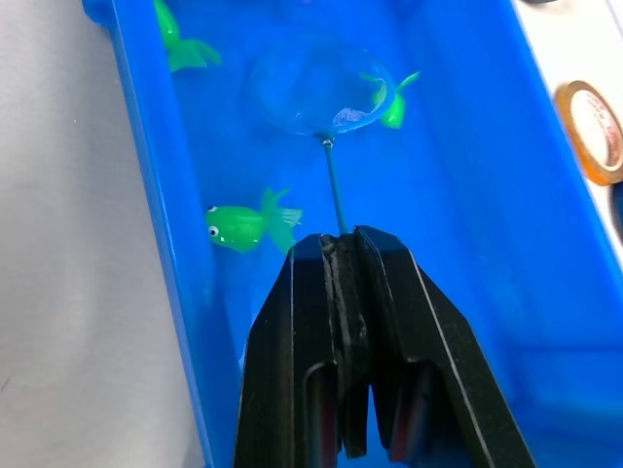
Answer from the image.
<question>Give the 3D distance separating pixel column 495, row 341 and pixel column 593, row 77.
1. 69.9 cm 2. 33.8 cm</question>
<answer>2.</answer>
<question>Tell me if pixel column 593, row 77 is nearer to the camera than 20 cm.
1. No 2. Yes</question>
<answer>1.</answer>
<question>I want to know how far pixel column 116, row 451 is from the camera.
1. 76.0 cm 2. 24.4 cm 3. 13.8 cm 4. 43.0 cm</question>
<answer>3.</answer>
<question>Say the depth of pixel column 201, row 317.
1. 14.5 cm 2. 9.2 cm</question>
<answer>2.</answer>
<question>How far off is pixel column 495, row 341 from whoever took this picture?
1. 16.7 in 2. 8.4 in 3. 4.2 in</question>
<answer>2.</answer>
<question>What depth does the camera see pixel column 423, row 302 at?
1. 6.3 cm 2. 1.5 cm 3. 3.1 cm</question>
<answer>1.</answer>
